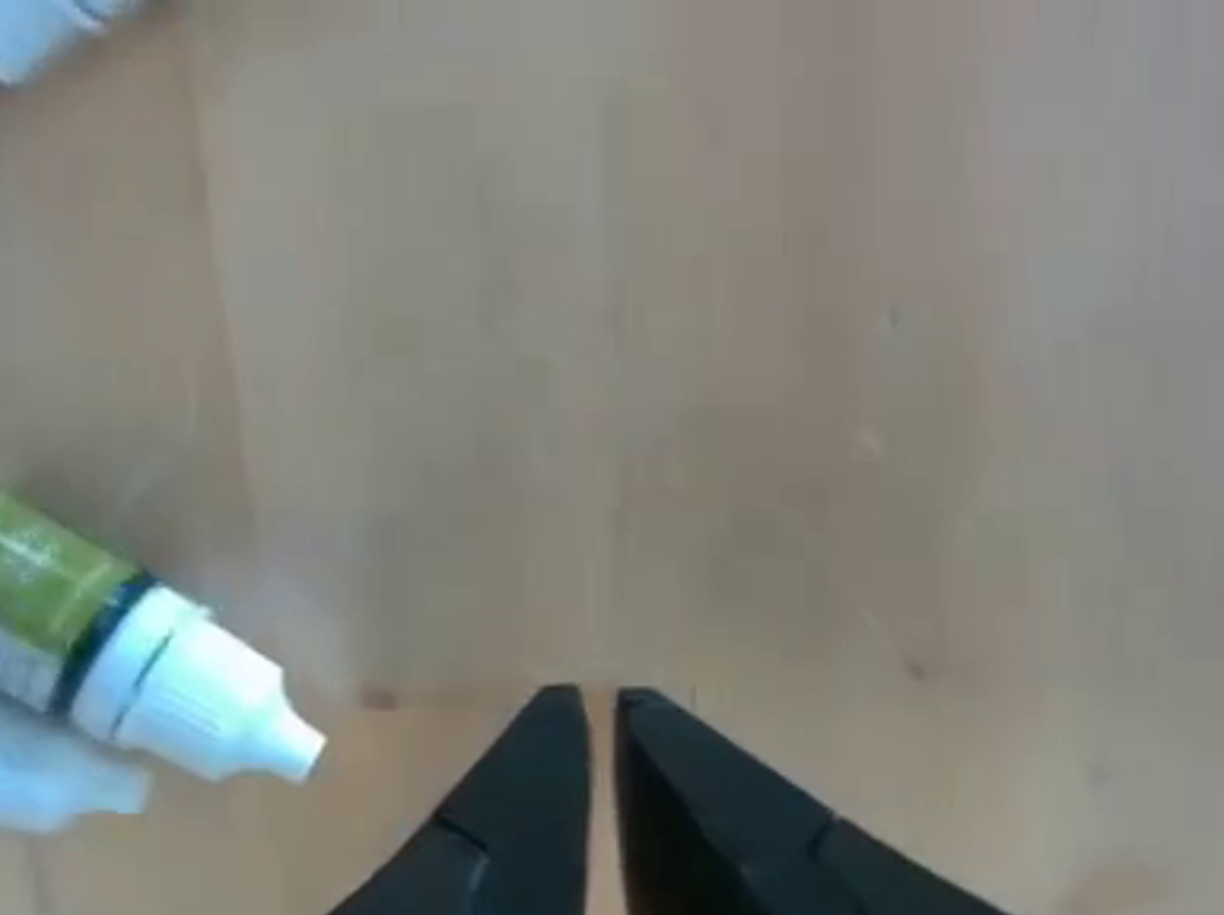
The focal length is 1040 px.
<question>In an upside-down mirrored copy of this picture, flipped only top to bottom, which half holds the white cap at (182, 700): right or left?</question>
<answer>left</answer>
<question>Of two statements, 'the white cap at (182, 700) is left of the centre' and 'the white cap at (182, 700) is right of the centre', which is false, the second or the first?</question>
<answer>the second</answer>
